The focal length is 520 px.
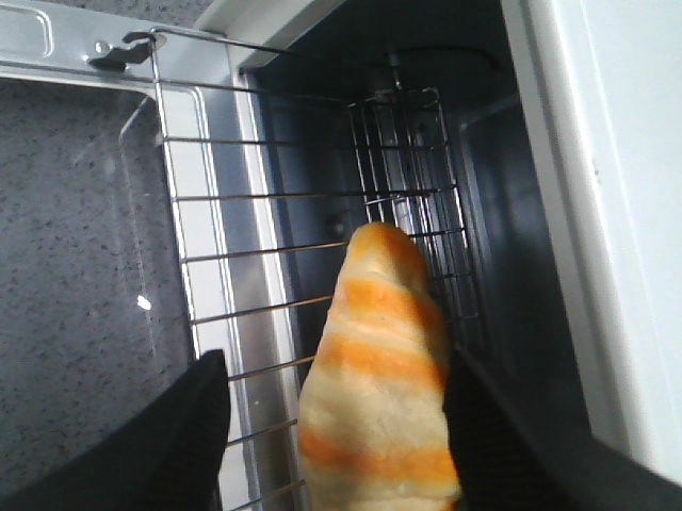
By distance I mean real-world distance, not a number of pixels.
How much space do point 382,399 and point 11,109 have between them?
19.6cm

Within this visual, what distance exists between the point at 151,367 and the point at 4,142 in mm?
117

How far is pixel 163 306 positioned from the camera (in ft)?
0.836

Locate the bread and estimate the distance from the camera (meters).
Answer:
(378,395), 0.185 meters

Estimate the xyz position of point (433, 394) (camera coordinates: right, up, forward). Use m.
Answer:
(0.032, -0.055, 0.190)

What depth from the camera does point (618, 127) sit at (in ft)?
0.453

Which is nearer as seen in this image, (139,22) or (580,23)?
(580,23)

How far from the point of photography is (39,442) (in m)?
0.212

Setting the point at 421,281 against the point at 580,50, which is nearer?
the point at 580,50

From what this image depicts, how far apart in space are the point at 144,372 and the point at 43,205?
8.6cm

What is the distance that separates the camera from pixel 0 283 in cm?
21.2

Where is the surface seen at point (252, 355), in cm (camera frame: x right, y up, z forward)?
(-4.2, -5.0, 23.7)

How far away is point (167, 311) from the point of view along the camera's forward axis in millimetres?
256

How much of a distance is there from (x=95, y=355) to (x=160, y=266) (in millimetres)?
50

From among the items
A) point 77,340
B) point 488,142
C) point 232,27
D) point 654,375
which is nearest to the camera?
point 654,375

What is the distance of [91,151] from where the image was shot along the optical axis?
0.247 metres

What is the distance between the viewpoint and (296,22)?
0.720 ft

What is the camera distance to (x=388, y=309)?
20.0 cm
